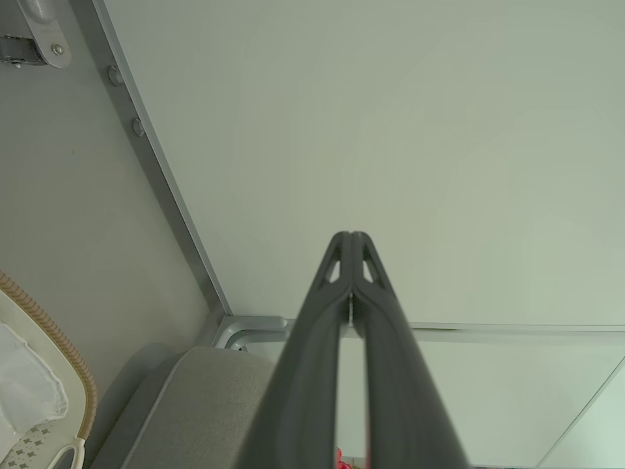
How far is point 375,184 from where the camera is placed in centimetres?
61.6

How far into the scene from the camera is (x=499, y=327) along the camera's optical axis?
0.776 metres

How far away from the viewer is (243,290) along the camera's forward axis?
889 mm

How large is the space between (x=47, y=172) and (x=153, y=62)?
0.246 meters

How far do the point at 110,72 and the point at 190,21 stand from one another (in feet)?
0.761

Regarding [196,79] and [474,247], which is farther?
[474,247]

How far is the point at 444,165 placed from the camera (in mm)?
555

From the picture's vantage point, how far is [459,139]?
0.519 m

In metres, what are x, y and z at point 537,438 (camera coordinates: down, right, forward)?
(0.763, 0.834, 1.092)

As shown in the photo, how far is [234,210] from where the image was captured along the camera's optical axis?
28.28 inches

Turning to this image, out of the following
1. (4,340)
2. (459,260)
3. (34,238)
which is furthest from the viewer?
(459,260)

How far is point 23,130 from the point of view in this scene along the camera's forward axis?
47.8 centimetres

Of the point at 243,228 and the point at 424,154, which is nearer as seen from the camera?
the point at 424,154

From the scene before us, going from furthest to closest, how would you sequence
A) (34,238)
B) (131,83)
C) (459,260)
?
(459,260), (131,83), (34,238)

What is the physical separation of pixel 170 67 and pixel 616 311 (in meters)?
1.086

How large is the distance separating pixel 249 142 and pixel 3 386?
0.491 metres

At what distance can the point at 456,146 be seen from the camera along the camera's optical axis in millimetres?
530

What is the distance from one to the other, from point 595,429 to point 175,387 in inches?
52.64

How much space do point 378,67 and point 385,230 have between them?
32.8cm

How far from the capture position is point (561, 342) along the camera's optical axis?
0.750 m

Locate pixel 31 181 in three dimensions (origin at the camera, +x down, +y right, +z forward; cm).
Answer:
(-8.0, -41.8, 49.3)

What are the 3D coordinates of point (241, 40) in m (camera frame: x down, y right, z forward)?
(-0.313, -0.113, 0.502)
